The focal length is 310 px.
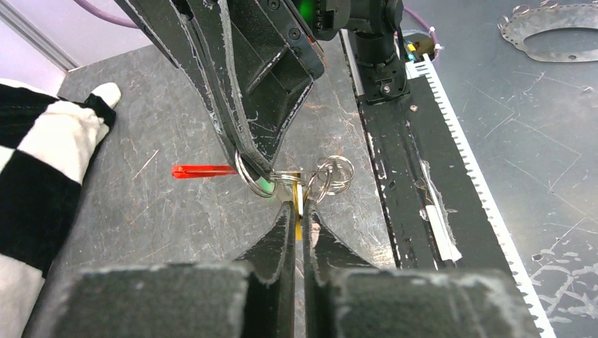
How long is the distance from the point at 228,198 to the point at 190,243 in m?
0.09

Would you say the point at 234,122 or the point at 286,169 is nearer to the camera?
the point at 234,122

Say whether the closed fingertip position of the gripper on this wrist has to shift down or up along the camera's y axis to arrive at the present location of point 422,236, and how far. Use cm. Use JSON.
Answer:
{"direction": "down", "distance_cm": 6.2}

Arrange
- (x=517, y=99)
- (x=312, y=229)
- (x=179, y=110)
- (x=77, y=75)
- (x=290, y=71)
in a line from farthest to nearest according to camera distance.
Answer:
(x=77, y=75) → (x=179, y=110) → (x=517, y=99) → (x=290, y=71) → (x=312, y=229)

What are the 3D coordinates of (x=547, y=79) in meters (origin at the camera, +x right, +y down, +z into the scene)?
(0.346, -0.129, 0.428)

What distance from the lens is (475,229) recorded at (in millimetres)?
356

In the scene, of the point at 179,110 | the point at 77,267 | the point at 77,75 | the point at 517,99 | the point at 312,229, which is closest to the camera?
the point at 312,229

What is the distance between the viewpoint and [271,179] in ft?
0.40

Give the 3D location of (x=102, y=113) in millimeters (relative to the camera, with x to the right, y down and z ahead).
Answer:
(-407, -115, 611)

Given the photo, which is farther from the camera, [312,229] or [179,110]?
[179,110]

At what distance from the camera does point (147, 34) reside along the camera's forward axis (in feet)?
0.52

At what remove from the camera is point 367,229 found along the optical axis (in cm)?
39.1

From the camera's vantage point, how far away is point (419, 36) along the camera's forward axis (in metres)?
0.53

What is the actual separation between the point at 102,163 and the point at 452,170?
23.91 inches

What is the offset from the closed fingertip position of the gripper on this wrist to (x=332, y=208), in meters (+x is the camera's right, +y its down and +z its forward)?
(0.041, 0.034, 0.269)

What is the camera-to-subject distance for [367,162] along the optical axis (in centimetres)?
43.9

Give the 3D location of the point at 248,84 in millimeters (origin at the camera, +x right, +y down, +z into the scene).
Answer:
(-24, -37, 132)

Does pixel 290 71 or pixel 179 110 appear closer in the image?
pixel 290 71

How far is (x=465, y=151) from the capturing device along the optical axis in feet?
1.34

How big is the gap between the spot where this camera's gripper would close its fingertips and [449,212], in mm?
290

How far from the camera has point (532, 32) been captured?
47.3cm

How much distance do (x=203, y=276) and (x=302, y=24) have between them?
162 mm

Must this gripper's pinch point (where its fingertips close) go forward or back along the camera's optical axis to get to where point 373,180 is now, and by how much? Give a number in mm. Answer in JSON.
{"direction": "forward", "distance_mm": 273}

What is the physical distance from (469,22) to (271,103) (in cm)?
53.0

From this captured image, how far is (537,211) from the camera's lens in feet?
1.14

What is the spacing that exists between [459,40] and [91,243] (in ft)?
2.27

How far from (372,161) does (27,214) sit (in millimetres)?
505
